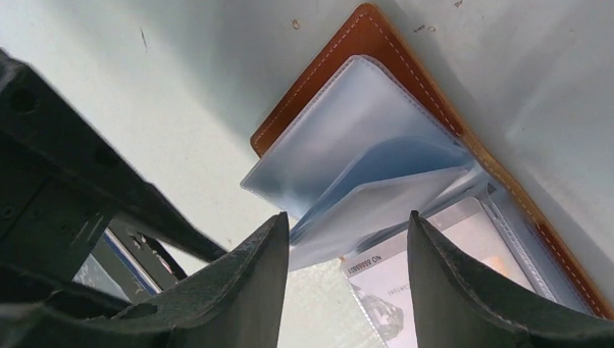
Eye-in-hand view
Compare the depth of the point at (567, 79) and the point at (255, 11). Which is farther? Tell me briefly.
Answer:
Probably the point at (255, 11).
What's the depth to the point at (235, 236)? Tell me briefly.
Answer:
Approximately 29.0cm.
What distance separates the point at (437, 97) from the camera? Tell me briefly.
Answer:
Roughly 15.3cm.
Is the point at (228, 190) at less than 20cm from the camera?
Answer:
no
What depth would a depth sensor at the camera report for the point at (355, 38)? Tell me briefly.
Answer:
Close to 16.4cm.
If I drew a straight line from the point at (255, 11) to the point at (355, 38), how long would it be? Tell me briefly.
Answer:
5.5cm
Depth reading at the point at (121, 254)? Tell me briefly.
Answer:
About 43.3cm from the camera.
